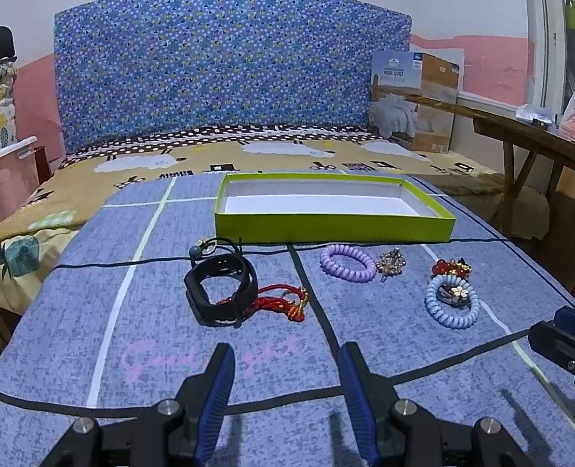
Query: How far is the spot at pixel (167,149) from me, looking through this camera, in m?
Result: 1.106 meters
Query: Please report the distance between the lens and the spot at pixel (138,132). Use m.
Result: 1.303 meters
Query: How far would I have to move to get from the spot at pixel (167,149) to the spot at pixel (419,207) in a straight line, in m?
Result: 1.024 meters
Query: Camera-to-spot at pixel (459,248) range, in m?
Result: 0.321 meters
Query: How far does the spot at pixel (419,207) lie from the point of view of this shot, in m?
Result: 0.406 meters
